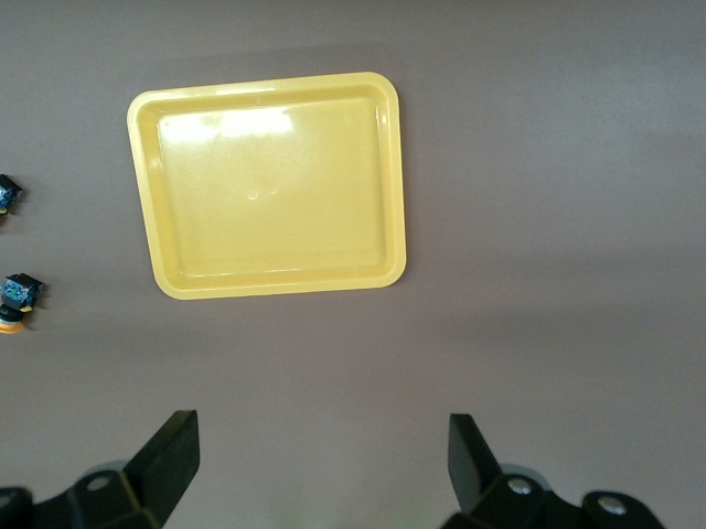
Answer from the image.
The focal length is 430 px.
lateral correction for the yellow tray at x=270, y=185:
Left
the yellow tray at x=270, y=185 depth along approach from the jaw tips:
0.418 m
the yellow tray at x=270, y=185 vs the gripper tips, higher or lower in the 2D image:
Higher
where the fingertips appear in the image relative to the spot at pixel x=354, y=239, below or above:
Below
